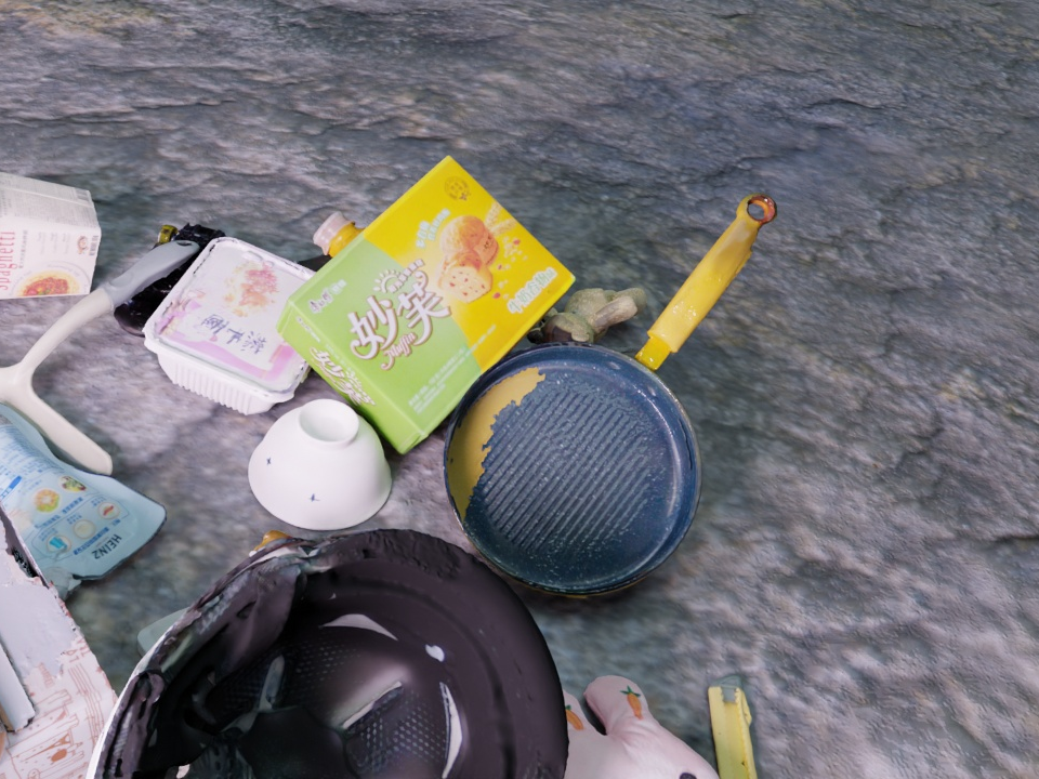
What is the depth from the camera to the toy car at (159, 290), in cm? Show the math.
Opposite edges: (202, 225), (120, 327)
Physical size across the view ≈ 12.4 cm
Apparent size = √((202 - 120)² + (327 - 225)²) = 131 px
Focal length ≈ 990 px
Depth = focal length × physical size / apparent size = 990 × 12.4 / 131 = 93.7 cm
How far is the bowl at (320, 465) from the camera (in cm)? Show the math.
Opposite edges: (247, 471), (391, 471)
Physical size across the view ≈ 11.6 cm
Apparent size = 391 - 247 = 144 px
Depth = focal length × physical size / apparent size = 990 × 11.6 / 144 = 79.8 cm
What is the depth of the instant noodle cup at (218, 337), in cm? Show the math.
Opposite edges: (154, 311), (305, 377)
Physical size across the view ≈ 14.6 cm
Apparent size = √((305 - 154)² + (377 - 311)²) = 165 px
Depth = focal length × physical size / apparent size = 990 × 14.6 / 165 = 87.6 cm
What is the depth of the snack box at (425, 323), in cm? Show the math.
Opposite edges: (512, 214), (338, 393)
Physical size across the view ≈ 21.1 cm
Apparent size = √((512 - 338)² + (393 - 214)²) = 250 px
Depth = focal length × physical size / apparent size = 990 × 21.1 / 250 = 83.6 cm
